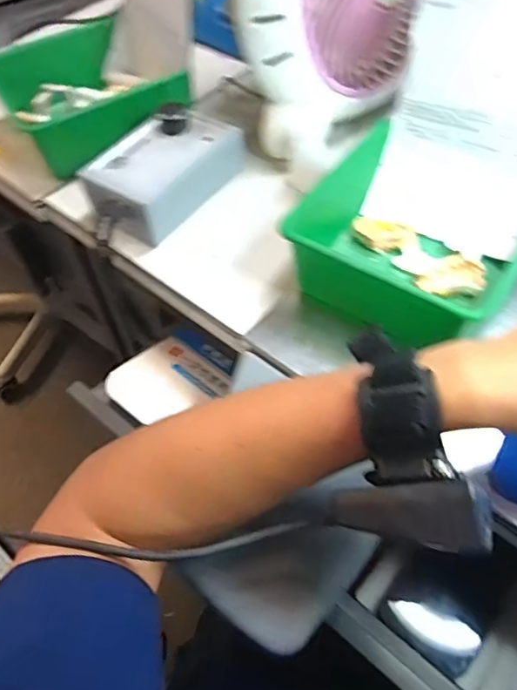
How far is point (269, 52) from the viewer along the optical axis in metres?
0.459

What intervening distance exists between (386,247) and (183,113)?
0.722ft

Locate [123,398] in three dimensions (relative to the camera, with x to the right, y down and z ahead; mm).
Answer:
(-125, 51, 498)

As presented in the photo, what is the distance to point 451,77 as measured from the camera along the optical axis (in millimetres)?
424

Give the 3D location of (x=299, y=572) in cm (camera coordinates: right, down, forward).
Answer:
(2.6, 14.3, 33.0)

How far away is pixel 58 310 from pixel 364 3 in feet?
3.576

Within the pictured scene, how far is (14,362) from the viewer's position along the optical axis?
4.394 ft

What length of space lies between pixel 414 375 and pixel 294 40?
341 millimetres

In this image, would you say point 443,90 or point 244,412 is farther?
point 443,90

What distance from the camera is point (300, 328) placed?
1.390 ft

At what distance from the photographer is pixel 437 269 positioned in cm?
42.0

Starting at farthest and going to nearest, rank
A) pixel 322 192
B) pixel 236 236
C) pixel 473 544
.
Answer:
1. pixel 236 236
2. pixel 322 192
3. pixel 473 544

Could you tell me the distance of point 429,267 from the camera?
0.424m

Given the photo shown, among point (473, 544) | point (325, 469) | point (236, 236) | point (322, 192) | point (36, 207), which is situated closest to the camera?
point (473, 544)

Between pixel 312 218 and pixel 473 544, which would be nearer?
pixel 473 544

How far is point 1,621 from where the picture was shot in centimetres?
25.1

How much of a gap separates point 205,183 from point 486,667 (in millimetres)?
455

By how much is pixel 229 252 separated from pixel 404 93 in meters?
0.192

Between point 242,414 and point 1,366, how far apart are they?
3.997ft

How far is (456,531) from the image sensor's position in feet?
0.765

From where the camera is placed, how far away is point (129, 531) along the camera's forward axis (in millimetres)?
283

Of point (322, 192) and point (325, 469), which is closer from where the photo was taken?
point (325, 469)

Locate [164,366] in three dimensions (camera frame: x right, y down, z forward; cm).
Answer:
(-8.9, 2.2, 51.2)
